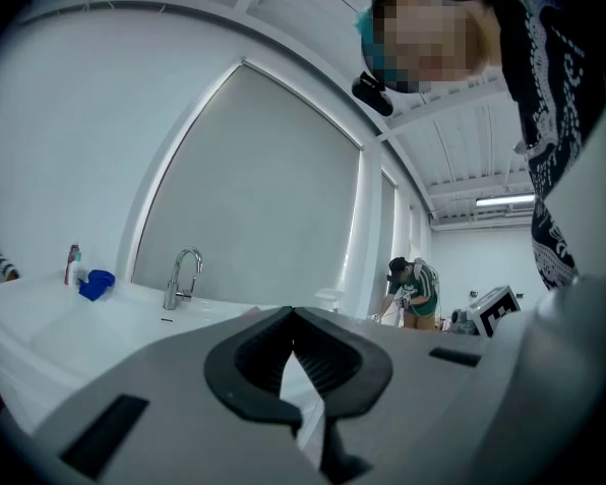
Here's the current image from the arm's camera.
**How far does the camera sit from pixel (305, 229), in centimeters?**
118.0 centimeters

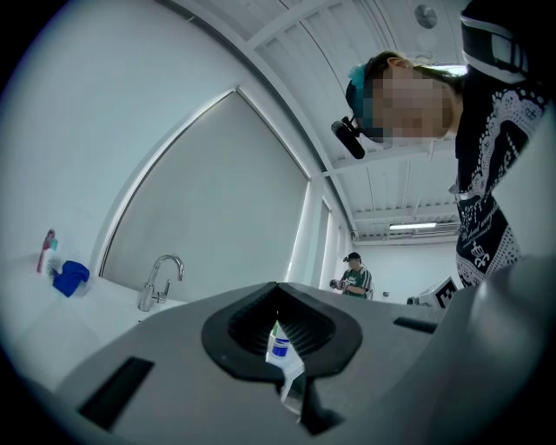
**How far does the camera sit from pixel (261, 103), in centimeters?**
117.2 centimeters

